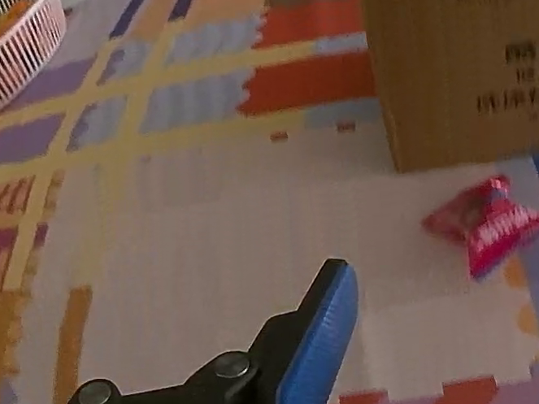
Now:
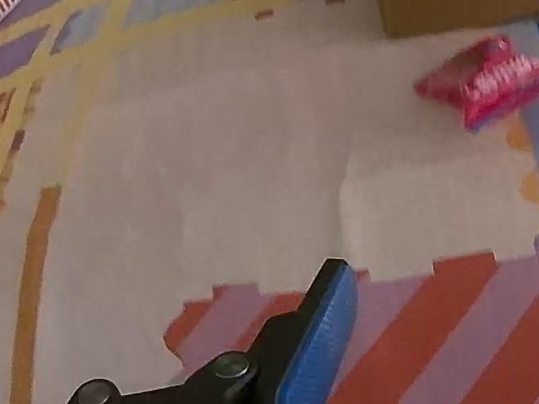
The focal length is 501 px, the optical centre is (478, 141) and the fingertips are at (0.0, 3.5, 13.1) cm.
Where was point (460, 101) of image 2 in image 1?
[464, 243]
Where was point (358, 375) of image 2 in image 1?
out of view
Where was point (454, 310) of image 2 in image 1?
out of view
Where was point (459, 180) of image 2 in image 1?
[464, 313]
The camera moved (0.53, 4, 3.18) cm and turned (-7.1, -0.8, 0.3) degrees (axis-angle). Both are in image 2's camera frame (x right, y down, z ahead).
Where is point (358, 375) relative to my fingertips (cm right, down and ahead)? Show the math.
Match in image 1: out of view, so can't triangulate
Estimated depth ≈ 17.8 cm
Right of the camera ≈ -4.7 cm
Down from the camera ≈ 9.2 cm
Offset = (right, down, depth) − fingertips = (-4.7, 9.2, 17.8) − (0.0, 3.5, 13.1) = (-4.7, 5.7, 4.7) cm
Would the fingertips close on that exact spot? no
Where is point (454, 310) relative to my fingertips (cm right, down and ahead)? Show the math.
Match in image 1: out of view, so can't triangulate
Estimated depth ≈ 19.3 cm
Right of the camera ≈ -0.9 cm
Down from the camera ≈ 6.8 cm
Offset = (right, down, depth) − fingertips = (-0.9, 6.8, 19.3) − (0.0, 3.5, 13.1) = (-0.9, 3.3, 6.2) cm
Would the fingertips close on that exact spot? no
